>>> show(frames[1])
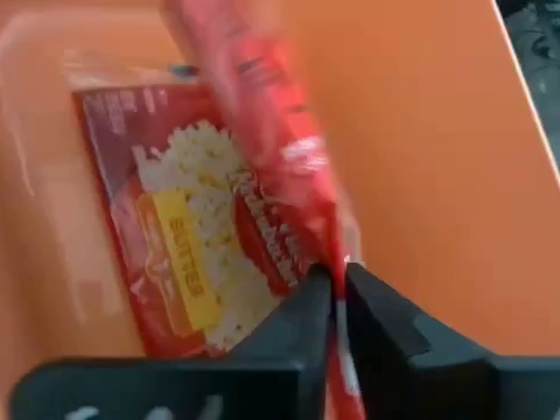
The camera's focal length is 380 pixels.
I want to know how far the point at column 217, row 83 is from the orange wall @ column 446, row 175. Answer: 111 mm
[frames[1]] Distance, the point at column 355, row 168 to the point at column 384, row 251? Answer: 44 mm
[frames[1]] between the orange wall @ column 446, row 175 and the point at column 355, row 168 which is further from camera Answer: The point at column 355, row 168
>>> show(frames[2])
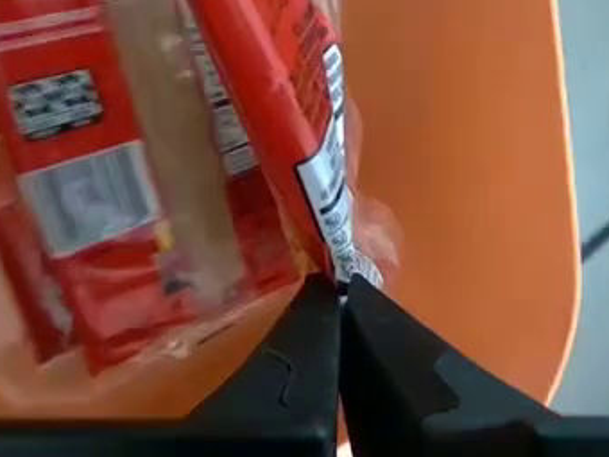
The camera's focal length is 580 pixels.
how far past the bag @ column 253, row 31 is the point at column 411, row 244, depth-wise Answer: 142 mm
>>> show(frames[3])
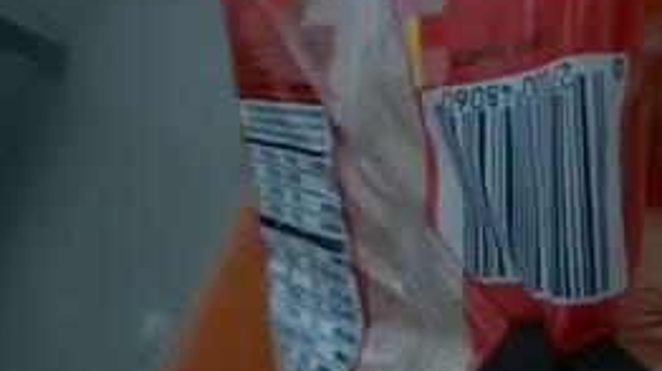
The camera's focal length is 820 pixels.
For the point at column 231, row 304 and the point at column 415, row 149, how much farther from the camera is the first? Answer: 192 mm
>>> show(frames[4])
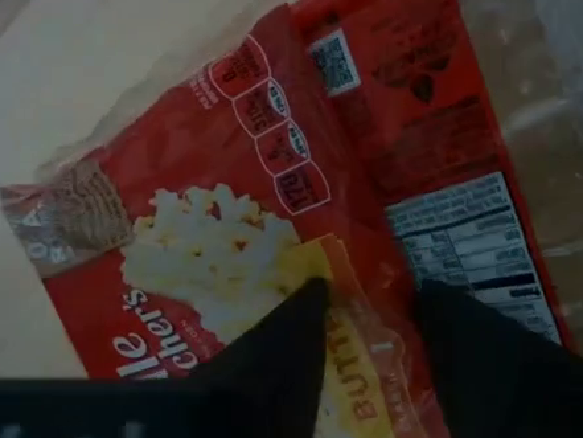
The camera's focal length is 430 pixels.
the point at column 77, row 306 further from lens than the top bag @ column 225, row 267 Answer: Yes
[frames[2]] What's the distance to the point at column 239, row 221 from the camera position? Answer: 224 mm
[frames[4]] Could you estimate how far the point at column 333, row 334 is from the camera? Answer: 106 mm
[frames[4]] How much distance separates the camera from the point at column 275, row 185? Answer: 103 mm
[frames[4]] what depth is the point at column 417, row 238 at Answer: 95 mm
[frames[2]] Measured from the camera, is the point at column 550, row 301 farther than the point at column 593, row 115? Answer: No
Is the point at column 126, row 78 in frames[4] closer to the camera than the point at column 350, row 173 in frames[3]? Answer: Yes
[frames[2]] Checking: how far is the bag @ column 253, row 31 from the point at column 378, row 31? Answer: 131 mm
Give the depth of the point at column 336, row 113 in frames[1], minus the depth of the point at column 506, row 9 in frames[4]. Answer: 111 mm
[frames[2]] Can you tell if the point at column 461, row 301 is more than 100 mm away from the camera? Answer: Yes
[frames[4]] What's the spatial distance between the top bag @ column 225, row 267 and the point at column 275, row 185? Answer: 27 mm
